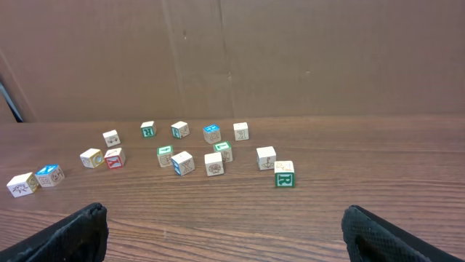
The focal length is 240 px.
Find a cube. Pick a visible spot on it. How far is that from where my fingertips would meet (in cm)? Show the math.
Where the fingertips would meet: at (229, 216), depth ~ 9.5 cm
Cube: at (23, 184), depth ~ 43.1 cm
Ahead = object depth - fingertip depth = 43.1 - 9.5 = 33.6 cm
Right of the fingertips ~ -38.2 cm
Down from the fingertips ~ 6.6 cm
Straight-line distance = sqrt(ahead**2 + right**2 + down**2) = sqrt(33.6**2 + (-38.2)**2 + 6.6**2) = 51.3 cm
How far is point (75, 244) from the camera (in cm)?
7.3
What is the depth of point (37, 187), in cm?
45.6
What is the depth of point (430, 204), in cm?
30.7
